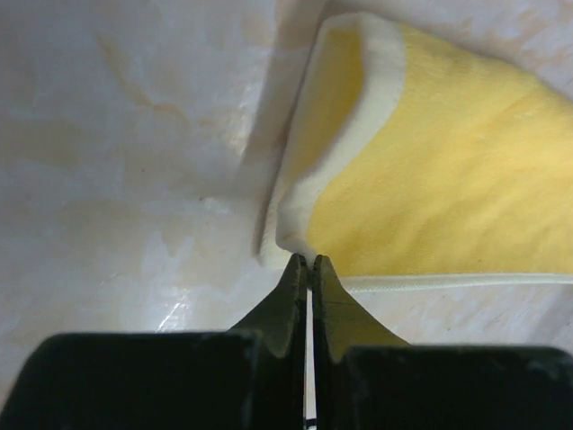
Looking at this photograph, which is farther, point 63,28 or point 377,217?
point 377,217

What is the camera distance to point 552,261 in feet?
0.991

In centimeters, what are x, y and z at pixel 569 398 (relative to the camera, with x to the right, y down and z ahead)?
(2.2, 1.4, 2.9)

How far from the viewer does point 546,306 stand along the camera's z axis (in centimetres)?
39.0

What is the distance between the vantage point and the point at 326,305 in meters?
0.094

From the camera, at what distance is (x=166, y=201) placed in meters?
0.151

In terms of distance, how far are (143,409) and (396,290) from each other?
21.7cm

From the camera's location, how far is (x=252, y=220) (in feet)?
0.565

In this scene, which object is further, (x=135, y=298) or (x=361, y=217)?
(x=361, y=217)

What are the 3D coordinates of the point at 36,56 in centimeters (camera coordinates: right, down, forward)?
(-6.9, -4.4, 11.2)

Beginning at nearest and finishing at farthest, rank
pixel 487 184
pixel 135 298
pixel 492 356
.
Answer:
pixel 492 356
pixel 135 298
pixel 487 184

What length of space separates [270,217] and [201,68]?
0.226 feet

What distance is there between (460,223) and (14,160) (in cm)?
22.5

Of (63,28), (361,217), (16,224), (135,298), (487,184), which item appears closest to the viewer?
(63,28)

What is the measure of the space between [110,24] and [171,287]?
10.3 centimetres

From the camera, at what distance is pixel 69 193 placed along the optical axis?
13.4cm

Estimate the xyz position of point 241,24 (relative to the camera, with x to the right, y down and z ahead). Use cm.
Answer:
(-1.5, -6.3, 12.9)

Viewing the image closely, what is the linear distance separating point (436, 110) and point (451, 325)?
0.687 feet

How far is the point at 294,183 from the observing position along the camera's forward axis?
0.512ft

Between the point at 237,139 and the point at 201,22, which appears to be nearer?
the point at 201,22

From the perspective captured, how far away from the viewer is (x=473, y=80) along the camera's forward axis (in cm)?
17.0

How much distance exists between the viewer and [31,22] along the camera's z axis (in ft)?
0.353

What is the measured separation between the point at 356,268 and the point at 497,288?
180mm
